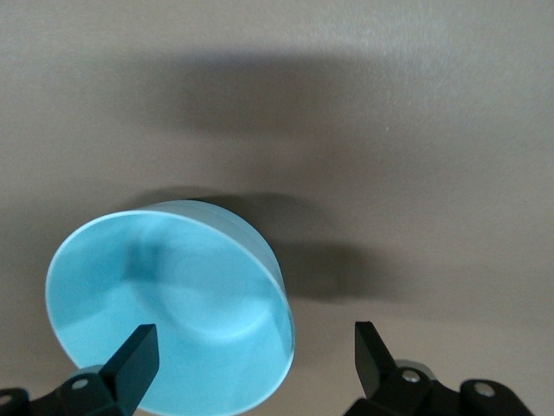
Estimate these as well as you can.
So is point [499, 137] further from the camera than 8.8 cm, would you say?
Yes
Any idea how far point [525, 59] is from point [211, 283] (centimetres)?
Roughly 19.1 cm
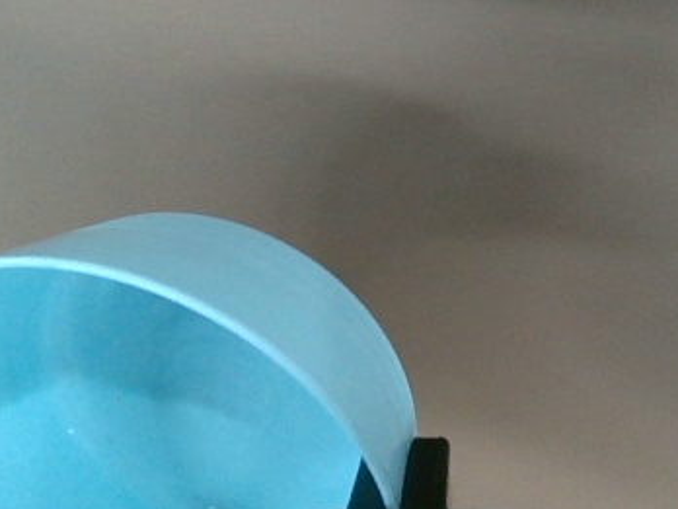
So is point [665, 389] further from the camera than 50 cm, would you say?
No
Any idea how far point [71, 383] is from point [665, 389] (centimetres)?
Roughly 22.3 cm
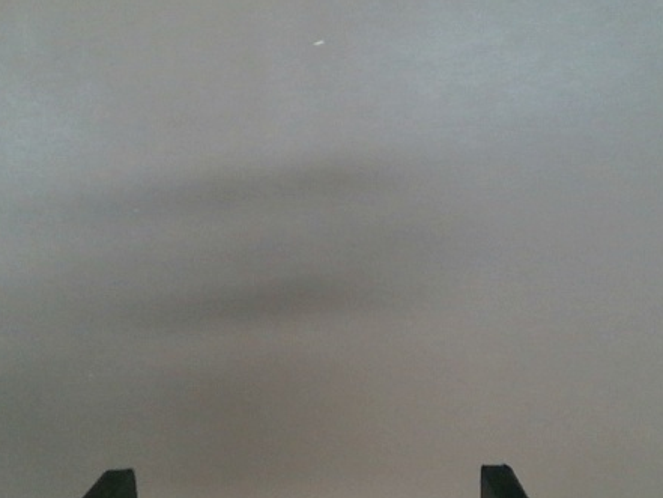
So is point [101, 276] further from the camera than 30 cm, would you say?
Yes
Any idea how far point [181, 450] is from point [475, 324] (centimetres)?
Roughly 33.2 cm
